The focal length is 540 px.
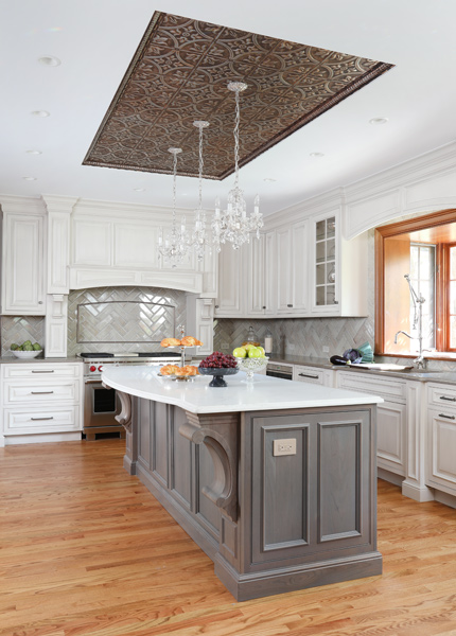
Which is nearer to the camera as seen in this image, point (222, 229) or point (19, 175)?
point (222, 229)

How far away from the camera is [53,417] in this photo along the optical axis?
5.68 metres

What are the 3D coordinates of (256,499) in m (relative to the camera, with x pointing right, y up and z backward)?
(0.13, -0.83, -2.47)

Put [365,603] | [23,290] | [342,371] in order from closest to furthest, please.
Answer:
1. [365,603]
2. [342,371]
3. [23,290]

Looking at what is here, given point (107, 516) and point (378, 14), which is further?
point (107, 516)

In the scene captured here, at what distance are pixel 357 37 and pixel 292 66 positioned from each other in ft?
1.49

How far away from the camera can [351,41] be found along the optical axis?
2654 millimetres

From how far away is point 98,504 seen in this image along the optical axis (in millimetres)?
3742

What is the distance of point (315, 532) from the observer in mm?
2586

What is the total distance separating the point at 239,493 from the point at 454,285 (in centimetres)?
330

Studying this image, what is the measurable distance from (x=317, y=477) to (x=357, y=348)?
293cm

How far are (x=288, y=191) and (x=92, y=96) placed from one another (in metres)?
2.65

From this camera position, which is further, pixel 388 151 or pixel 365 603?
pixel 388 151

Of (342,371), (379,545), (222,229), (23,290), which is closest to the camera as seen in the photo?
(379,545)

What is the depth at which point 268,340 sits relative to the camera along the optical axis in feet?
22.4

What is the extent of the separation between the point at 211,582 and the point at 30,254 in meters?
4.45

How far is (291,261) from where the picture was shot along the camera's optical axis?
6.27m

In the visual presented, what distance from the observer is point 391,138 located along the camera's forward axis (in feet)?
12.9

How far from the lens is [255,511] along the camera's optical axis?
246 cm

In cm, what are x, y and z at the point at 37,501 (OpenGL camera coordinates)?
(-134, -129, -379)

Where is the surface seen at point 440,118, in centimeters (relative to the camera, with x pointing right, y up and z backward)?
(140, 131, -354)

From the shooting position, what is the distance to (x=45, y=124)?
3.78m

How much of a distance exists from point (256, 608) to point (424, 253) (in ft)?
12.5
